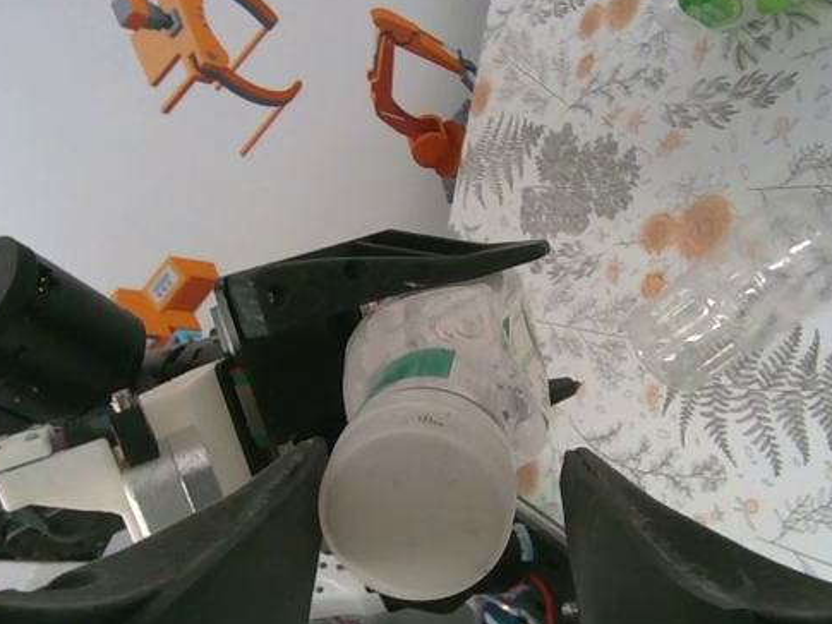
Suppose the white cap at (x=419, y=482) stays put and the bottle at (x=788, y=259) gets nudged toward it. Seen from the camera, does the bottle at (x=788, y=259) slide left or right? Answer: left
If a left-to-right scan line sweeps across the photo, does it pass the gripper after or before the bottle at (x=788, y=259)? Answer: before
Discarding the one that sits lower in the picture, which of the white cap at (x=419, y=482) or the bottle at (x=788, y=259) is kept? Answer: the bottle
